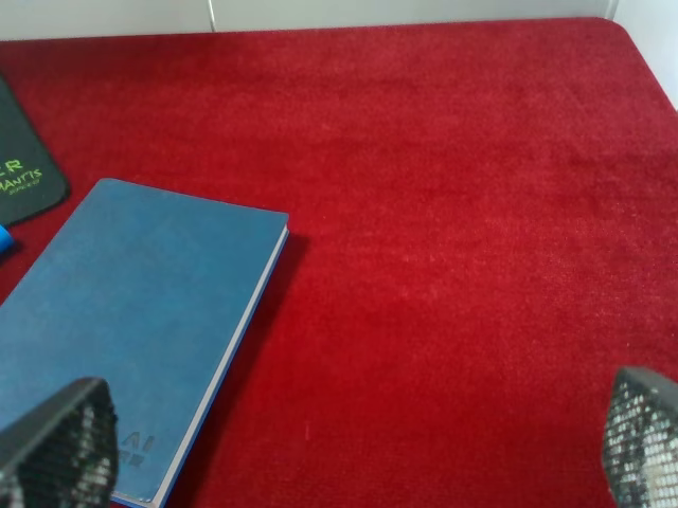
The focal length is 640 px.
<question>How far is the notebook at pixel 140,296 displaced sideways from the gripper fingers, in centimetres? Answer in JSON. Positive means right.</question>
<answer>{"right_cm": -12.5}</answer>
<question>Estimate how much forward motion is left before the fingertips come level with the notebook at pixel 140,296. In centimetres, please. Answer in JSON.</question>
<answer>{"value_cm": 28.4}</answer>
